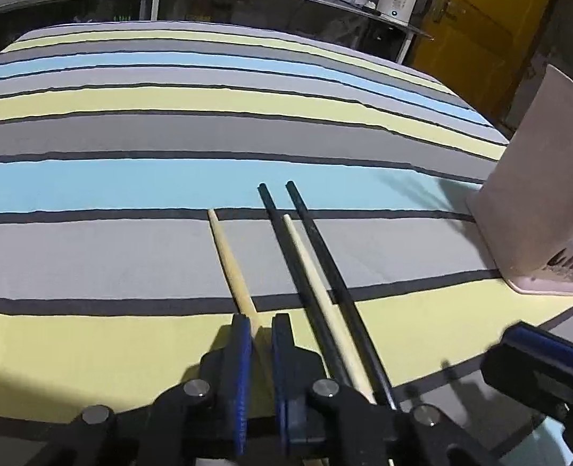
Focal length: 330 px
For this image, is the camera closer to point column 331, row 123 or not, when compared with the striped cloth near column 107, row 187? No.
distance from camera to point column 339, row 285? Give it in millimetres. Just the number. 155
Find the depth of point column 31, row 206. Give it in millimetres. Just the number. 135
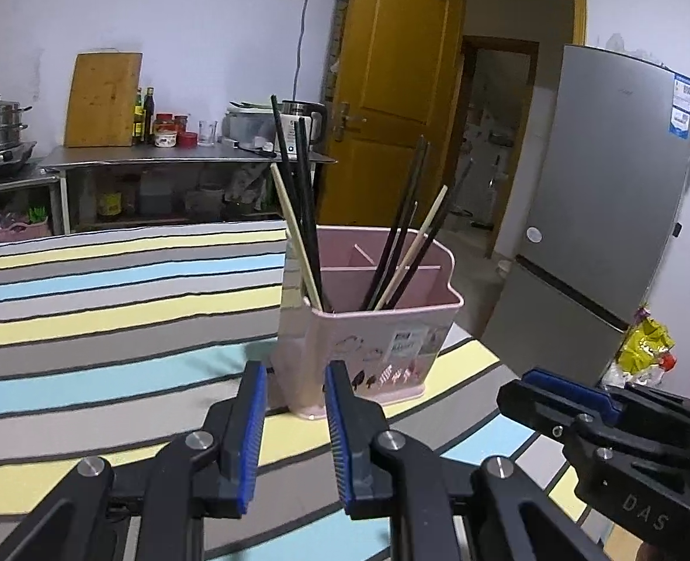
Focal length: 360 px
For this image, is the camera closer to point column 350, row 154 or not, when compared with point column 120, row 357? No.
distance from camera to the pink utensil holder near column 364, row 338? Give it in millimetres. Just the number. 282
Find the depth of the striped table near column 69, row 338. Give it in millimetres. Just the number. 301
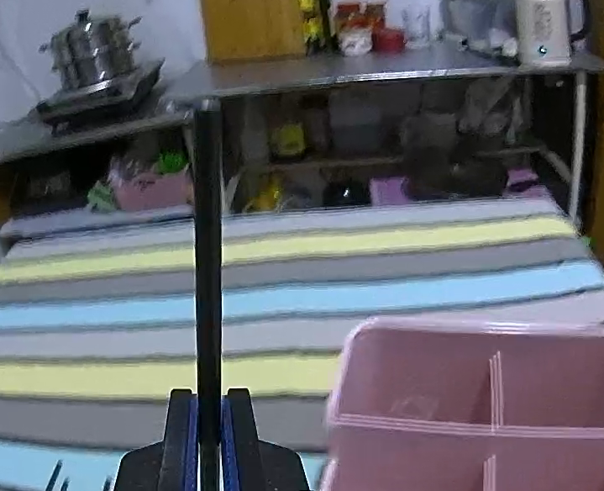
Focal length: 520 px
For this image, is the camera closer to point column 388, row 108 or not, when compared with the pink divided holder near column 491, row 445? No.
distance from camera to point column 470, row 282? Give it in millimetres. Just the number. 503
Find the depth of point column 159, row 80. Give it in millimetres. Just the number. 1584
